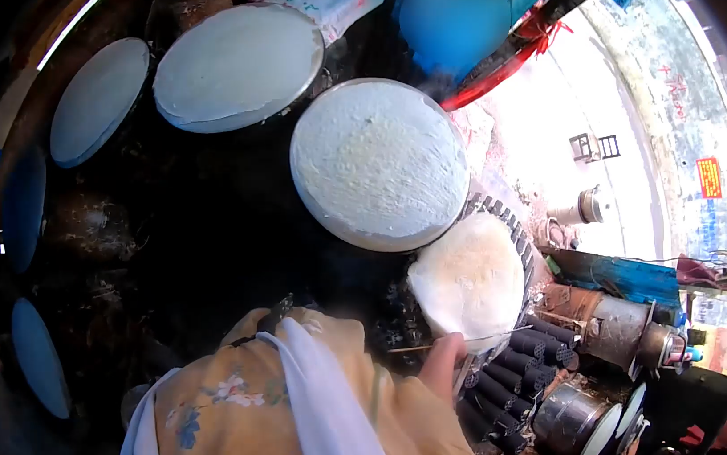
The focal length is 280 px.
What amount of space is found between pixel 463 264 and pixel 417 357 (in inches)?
10.78

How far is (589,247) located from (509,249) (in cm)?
205.1

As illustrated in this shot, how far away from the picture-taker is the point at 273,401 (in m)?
0.201

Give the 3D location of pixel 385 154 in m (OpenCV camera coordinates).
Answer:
(0.042, -0.140, 0.511)

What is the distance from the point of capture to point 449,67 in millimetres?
982

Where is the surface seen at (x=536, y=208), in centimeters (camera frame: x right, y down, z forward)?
(142.6, -19.5, 194.8)

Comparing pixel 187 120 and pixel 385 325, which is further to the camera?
pixel 385 325

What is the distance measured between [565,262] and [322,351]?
5.843 feet

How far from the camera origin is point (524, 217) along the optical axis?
1746 millimetres

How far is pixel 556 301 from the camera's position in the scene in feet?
4.192

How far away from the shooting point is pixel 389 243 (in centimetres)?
51.8

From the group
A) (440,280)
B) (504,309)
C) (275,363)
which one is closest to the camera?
(275,363)

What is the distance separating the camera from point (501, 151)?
1854mm

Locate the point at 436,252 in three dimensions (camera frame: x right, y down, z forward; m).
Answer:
(0.170, 0.057, 0.618)

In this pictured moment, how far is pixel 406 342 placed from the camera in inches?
25.82

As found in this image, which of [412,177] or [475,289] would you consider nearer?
[412,177]

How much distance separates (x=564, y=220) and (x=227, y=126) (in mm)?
2359

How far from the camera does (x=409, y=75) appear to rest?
1118 millimetres

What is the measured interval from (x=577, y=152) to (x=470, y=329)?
8.444ft

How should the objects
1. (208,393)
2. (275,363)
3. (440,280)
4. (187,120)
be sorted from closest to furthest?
(208,393)
(275,363)
(187,120)
(440,280)

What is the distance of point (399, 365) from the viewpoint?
2.264 feet

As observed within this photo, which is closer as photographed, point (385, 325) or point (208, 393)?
point (208, 393)

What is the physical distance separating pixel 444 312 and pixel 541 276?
1319 mm
